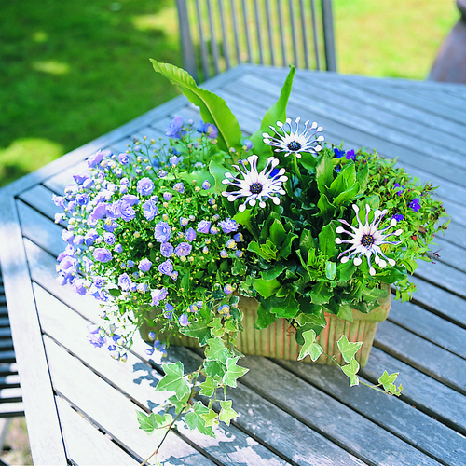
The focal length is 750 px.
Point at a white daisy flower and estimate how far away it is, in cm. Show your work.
Pixel: (367, 239)
Endpoints: (360, 264), (376, 210)
Size in pixels = sqrt((376 - 360)^2 + (264 - 210)^2) = 56 px
Actual size ≈ 5.9 cm
Depth = focal length * actual size / size in pixels = 750 * 5.9 / 56 = 79.0 cm
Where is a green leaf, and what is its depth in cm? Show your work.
Pixel: (273, 117)
Endpoints: (257, 154), (294, 68)
Size in pixels = sqrt((294 - 257)^2 + (154 - 68)^2) = 94 px
Actual size ≈ 11.6 cm
Depth = focal length * actual size / size in pixels = 750 * 11.6 / 94 = 92.6 cm
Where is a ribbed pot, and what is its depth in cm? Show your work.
Pixel: (285, 335)
Endpoints: (145, 340), (375, 331)
Size in pixels = sqrt((375 - 145)^2 + (340 - 331)^2) = 230 px
Actual size ≈ 27.4 cm
Depth = focal length * actual size / size in pixels = 750 * 27.4 / 230 = 89.3 cm
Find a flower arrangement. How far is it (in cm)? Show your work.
Pixel: (238, 242)
Endpoints: (59, 267), (445, 214)
Size in pixels = sqrt((445 - 59)^2 + (267 - 214)^2) = 390 px
Actual size ≈ 44.2 cm
Depth = focal length * actual size / size in pixels = 750 * 44.2 / 390 = 85.0 cm
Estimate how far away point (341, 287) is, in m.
0.824
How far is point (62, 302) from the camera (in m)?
1.017
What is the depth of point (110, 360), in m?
0.944
